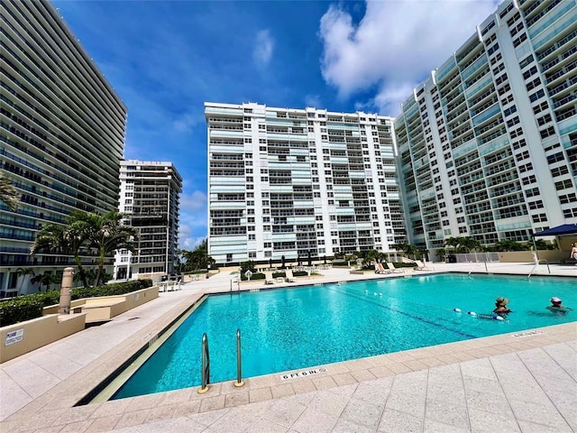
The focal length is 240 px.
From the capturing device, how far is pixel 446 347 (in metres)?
5.74

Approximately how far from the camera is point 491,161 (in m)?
45.6

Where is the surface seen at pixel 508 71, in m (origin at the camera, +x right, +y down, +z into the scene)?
(37.88, -24.86, 41.81)

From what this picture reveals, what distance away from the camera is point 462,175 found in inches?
1978

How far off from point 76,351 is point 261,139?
58737 mm

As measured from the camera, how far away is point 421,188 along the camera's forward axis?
61406 mm

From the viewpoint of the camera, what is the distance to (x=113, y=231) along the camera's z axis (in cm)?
1892

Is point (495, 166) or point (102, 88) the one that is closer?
point (495, 166)

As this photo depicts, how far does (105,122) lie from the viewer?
64.8m

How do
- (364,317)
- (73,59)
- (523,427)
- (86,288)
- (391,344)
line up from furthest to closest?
(73,59) → (86,288) → (364,317) → (391,344) → (523,427)

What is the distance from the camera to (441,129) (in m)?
55.0

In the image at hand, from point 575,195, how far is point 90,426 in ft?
174

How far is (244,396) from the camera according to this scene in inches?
162

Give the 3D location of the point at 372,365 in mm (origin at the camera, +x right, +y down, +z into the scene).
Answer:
(1737, 3075, 5016)

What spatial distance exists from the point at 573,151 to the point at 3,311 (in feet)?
189

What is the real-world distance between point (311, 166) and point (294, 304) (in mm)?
51012

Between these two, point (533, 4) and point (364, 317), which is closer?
point (364, 317)

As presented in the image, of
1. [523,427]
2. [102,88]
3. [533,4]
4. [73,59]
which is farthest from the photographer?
[102,88]

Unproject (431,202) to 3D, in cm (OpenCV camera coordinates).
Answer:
(3410, -333, 5806)

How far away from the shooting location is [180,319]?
11.9m

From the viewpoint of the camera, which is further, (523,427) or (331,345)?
(331,345)

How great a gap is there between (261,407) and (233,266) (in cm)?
5085

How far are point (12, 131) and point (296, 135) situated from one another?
5362 cm
